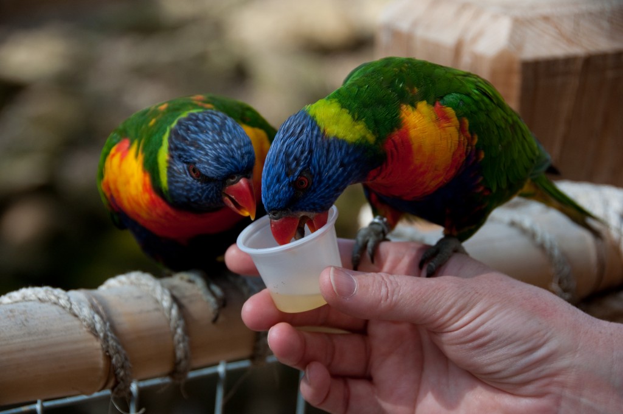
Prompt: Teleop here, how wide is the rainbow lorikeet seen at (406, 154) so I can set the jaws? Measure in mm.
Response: 94 millimetres

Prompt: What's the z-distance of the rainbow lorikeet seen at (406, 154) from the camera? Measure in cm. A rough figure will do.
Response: 39 centimetres

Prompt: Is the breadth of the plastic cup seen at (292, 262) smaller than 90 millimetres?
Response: yep

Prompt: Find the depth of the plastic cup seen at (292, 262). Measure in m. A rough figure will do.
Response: 0.37 metres

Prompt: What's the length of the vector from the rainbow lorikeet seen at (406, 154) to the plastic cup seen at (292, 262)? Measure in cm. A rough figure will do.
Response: 7 centimetres

